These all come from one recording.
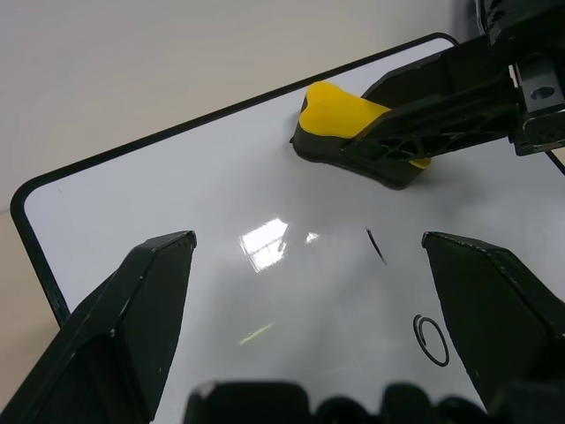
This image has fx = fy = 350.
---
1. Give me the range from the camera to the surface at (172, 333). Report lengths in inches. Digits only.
3.3
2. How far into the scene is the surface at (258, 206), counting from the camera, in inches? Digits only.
6.6
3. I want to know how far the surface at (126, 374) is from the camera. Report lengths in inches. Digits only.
2.5
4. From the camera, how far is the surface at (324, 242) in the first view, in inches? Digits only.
6.6
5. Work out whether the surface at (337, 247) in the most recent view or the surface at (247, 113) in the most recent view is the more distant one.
surface at (247, 113) in the most recent view
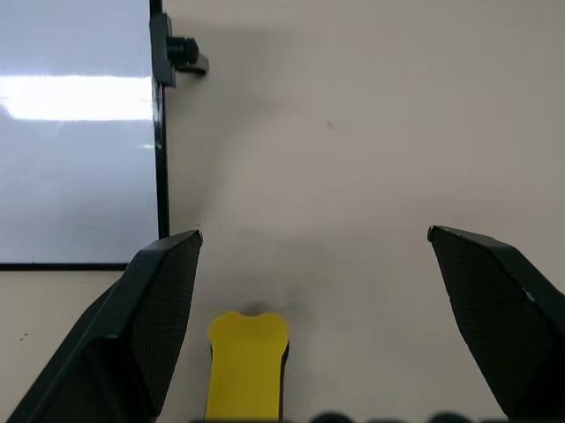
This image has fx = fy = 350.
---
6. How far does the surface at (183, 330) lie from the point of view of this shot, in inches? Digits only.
3.4
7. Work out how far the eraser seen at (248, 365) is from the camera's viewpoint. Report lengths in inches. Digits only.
5.7
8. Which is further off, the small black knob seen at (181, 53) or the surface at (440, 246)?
small black knob seen at (181, 53)
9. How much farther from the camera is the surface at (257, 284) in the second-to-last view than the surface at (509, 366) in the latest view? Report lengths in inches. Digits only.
3.3
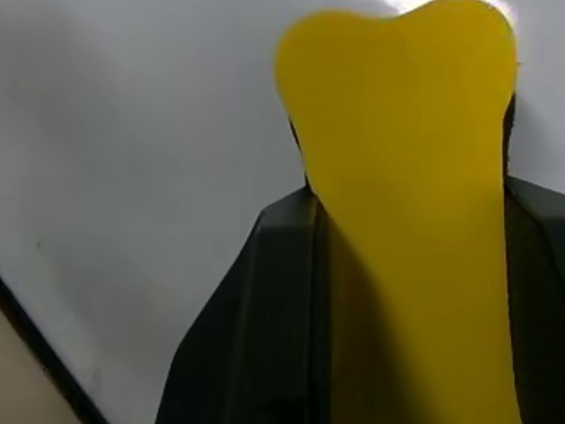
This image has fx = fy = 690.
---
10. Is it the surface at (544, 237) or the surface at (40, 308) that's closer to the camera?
surface at (544, 237)
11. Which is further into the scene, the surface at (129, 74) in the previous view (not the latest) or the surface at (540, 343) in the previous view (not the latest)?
surface at (129, 74) in the previous view (not the latest)
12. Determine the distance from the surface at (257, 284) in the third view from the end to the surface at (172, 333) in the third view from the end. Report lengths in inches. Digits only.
2.7
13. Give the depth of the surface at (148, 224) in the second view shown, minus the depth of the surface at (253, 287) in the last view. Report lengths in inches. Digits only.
3.6
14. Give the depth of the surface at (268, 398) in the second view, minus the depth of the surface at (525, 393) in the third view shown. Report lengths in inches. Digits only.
2.2
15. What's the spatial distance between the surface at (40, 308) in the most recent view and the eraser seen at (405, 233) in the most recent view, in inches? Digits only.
4.1
